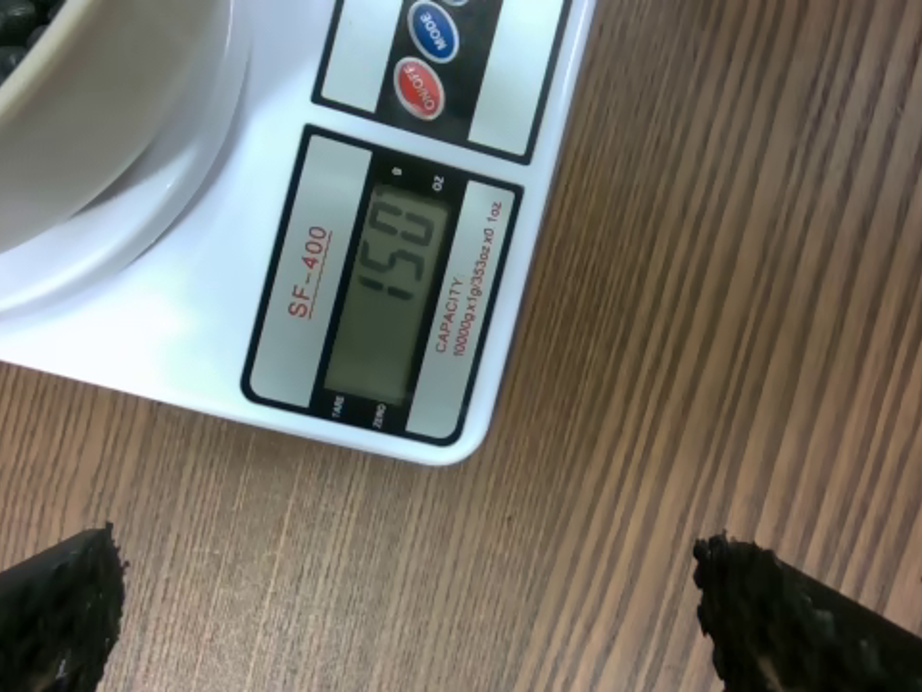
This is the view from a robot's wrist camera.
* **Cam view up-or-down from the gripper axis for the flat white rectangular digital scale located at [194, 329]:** up
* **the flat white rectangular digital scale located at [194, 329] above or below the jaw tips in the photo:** above
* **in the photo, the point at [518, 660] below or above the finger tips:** below
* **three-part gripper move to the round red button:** left 0.1 centimetres, up 6.2 centimetres, forward 9.3 centimetres
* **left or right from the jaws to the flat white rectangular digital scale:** left
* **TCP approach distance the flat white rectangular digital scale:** 6.5 centimetres
